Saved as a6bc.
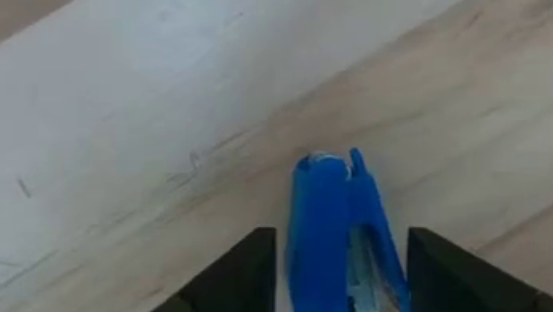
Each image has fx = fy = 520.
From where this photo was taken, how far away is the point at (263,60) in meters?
0.12 meters
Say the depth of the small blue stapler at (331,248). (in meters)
0.11 meters
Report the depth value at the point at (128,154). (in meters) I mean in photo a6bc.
0.12 meters
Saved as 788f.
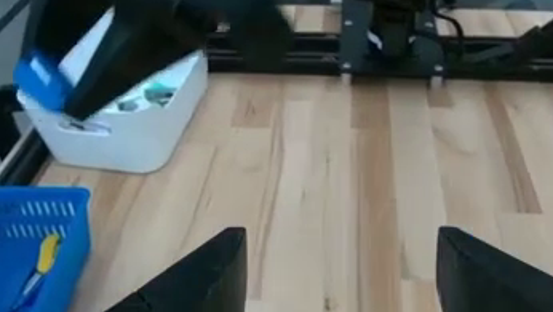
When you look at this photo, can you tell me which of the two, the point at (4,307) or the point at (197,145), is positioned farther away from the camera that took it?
The point at (197,145)
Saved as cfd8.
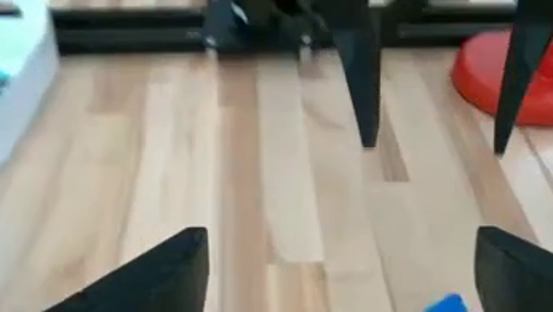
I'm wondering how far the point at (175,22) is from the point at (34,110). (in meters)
0.20 meters
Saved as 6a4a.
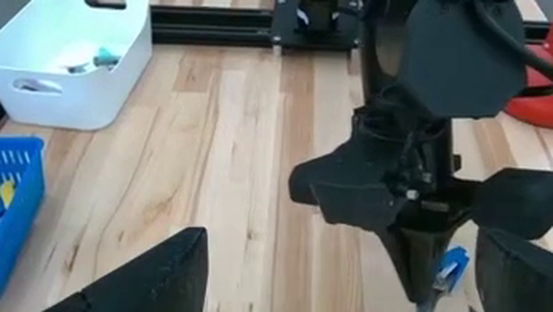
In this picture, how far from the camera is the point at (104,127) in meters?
0.59 meters
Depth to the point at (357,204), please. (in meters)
0.29 meters
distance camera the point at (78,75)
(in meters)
0.54 meters
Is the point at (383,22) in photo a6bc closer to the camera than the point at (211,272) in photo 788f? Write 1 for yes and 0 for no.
0
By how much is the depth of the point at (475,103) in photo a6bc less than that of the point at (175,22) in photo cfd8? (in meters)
0.51 meters
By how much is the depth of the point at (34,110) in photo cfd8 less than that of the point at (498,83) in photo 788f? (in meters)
0.09 meters
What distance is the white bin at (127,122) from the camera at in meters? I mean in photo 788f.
0.48 meters
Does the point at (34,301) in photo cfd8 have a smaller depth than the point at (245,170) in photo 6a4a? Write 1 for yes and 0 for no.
1
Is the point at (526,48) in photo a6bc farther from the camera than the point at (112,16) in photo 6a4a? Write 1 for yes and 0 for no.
0
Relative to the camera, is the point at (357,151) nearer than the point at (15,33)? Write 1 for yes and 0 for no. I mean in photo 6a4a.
1
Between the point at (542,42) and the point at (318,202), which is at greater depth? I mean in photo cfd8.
The point at (318,202)
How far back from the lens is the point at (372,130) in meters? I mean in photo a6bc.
0.12 meters
